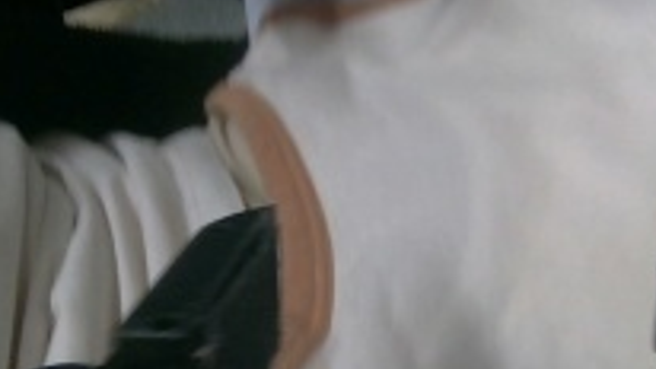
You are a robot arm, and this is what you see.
Please tell me the depth of the spot at (39, 246) as seen from the camera. Don't use digits.
twenty-five centimetres
Could you estimate how far the spot at (205, 357) is from the camera? Don't use digits.
seven centimetres
Quick one: depth of the spot at (377, 62)? Don't use digits.
twenty-three centimetres
distance camera the spot at (199, 39)
Don't use digits.
forty-one centimetres
Quick one: depth of the spot at (421, 58)? Don't use digits.
twenty-three centimetres
Estimate the true distance between the spot at (421, 58) and the spot at (199, 39). Don't use digits.
twenty-two centimetres
